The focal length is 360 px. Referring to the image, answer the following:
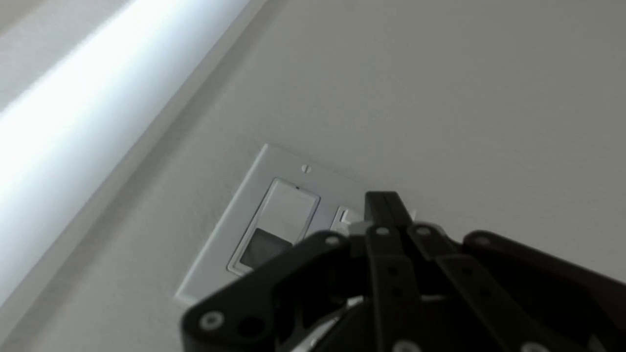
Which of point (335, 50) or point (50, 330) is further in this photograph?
point (335, 50)

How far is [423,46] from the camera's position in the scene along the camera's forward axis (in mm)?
319

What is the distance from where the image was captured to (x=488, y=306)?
8.3 cm

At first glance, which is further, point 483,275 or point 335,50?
point 335,50

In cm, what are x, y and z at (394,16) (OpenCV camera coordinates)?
(7.3, -14.9, 33.2)

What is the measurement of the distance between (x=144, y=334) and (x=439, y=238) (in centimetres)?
16.0

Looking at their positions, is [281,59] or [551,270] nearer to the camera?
[551,270]

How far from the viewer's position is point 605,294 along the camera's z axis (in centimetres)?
9.4

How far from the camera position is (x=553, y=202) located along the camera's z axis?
0.874 ft

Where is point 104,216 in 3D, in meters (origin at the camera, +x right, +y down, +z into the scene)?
(-0.124, 0.023, 0.211)

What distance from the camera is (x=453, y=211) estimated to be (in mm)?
252

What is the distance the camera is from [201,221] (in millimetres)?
220

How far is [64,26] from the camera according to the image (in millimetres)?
183

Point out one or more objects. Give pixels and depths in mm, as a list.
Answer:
- flat switch [288,207]: 228 mm
- slider [346,217]: 233 mm

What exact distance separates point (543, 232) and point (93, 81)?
0.307m

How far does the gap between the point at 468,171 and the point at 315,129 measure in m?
0.119

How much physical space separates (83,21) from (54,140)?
0.065 meters

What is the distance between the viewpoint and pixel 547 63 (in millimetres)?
332
